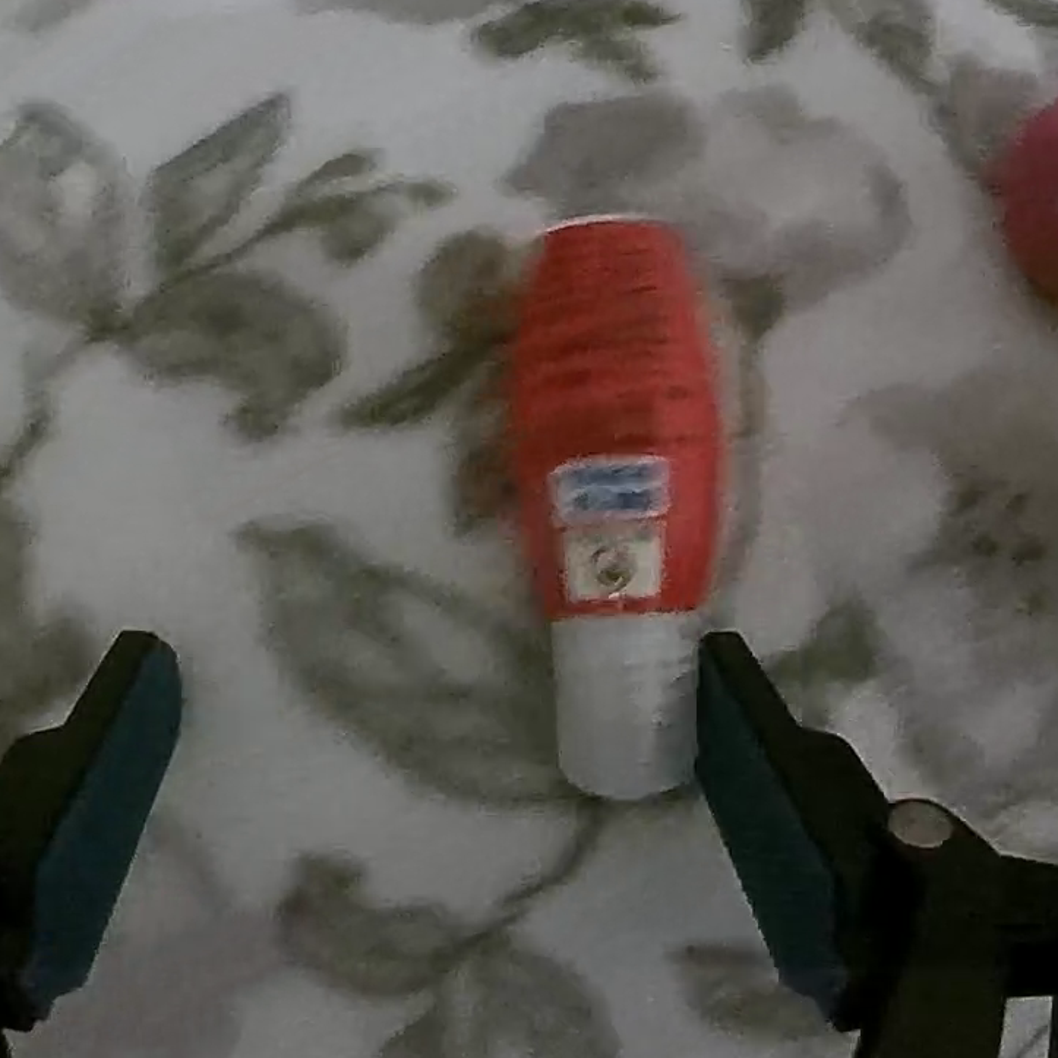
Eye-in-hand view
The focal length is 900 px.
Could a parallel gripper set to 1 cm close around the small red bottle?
No.

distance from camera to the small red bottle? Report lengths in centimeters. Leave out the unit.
11.0

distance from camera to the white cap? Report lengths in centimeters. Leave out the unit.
10.9

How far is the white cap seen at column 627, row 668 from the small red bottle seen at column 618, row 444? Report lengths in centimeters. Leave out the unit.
2.8

